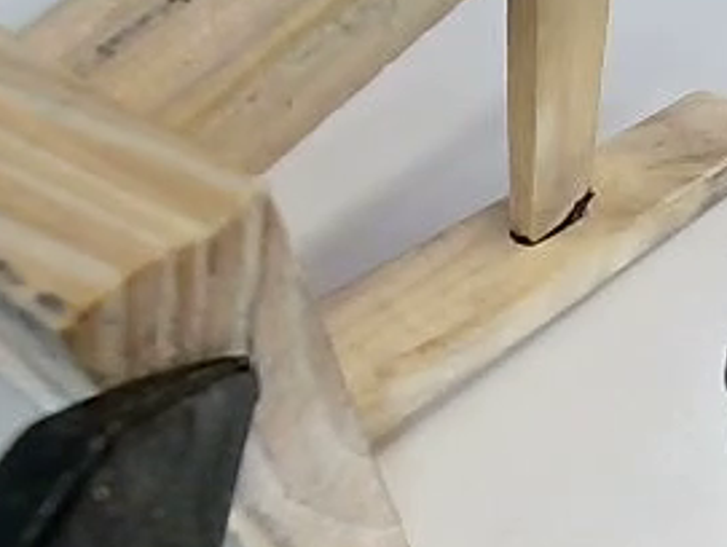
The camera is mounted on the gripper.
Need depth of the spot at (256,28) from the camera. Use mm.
The camera is 134 millimetres from the spot at (256,28).
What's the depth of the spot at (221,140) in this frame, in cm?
The camera is 13.2 centimetres from the spot at (221,140).
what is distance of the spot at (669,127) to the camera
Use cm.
Its depth is about 27.8 centimetres.
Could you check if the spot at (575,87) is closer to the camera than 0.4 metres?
Yep.
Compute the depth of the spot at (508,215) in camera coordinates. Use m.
That's 0.258 metres.
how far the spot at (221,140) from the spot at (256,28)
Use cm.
They're about 1.9 centimetres apart.
